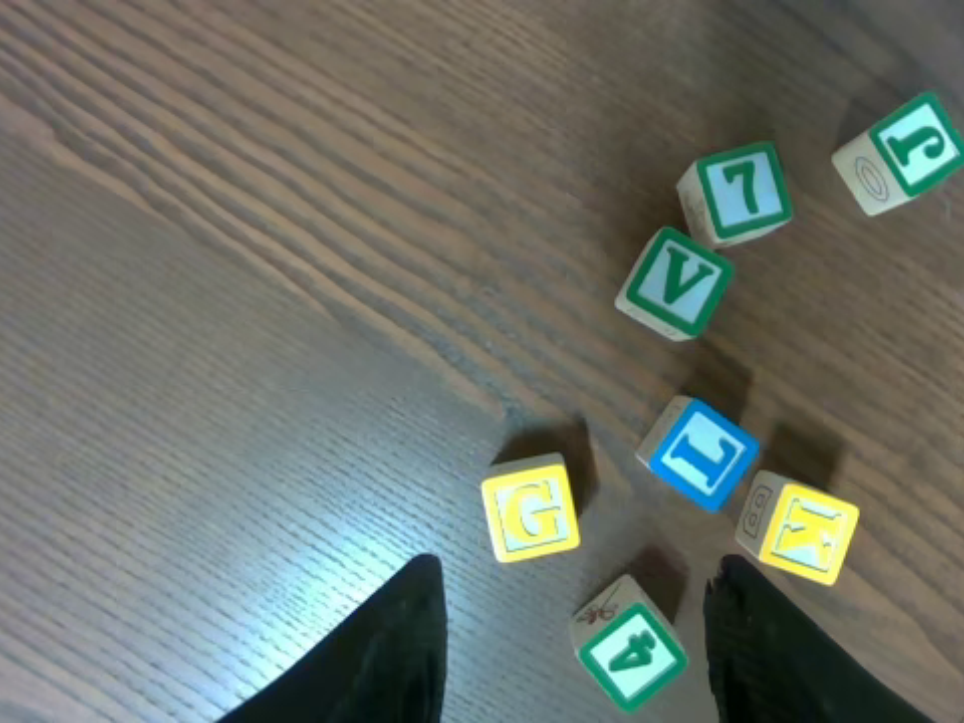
Input: Going 7 cm along the direction the fingers point: short of the blue block @ x=707, y=452 still? True or false?
Output: True
Input: Tell me how much farther the gripper must advance to line up with the yellow cube @ x=533, y=523.
Output: About 10.8 cm
Input: Give the along-axis distance from the fingertip plane to the yellow block @ x=814, y=519.
Output: About 11.3 cm
